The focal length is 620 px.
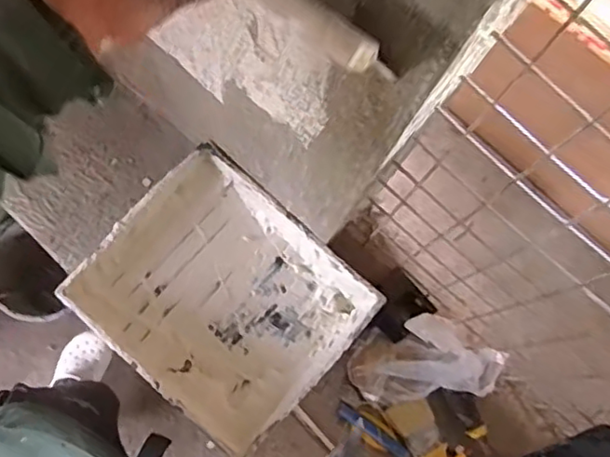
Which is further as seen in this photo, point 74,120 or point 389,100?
point 74,120

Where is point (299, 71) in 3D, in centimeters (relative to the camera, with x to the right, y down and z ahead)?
(-1.0, -13.2, 55.5)

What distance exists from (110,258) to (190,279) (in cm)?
11.3

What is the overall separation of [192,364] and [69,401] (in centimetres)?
17.0

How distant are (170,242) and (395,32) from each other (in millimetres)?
493

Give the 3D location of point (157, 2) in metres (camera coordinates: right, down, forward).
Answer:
(-0.096, -0.141, 0.402)

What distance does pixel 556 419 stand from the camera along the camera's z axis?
882 millimetres

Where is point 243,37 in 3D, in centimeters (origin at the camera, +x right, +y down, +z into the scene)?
(-6.1, -17.0, 58.3)

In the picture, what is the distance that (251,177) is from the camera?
32.87 inches

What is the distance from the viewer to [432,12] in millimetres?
396

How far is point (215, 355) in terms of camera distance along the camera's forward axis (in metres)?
0.829

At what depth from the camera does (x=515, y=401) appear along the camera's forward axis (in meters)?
0.892

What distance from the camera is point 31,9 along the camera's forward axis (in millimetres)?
325

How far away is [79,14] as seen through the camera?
35.0 centimetres

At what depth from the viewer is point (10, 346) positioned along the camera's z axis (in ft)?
4.706

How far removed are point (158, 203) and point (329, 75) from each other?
37.6 cm

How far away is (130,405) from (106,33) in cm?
118.3

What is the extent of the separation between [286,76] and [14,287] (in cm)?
97.9

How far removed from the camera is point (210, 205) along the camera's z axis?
2.819 feet
